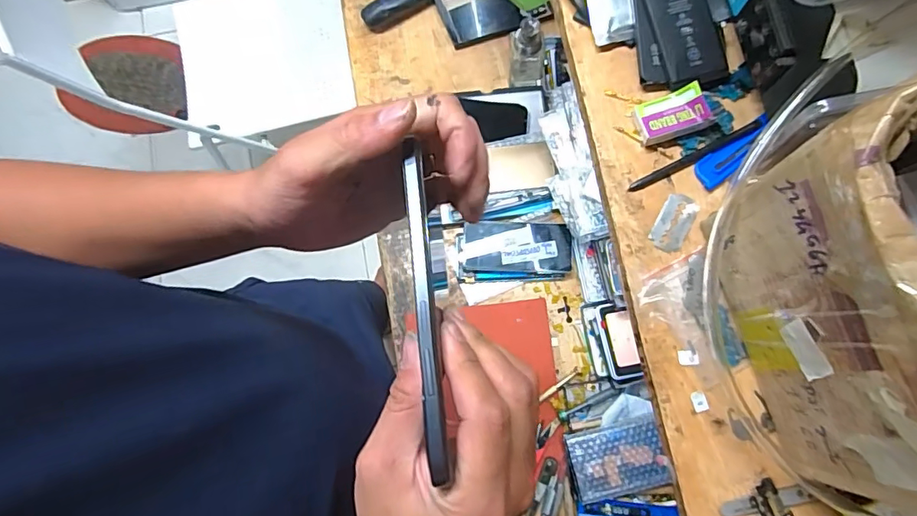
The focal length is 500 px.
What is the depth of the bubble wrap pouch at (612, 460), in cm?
66.0
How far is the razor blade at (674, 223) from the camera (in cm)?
34.5
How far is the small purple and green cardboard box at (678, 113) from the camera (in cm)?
34.9
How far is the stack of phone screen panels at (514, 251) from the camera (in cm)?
74.8
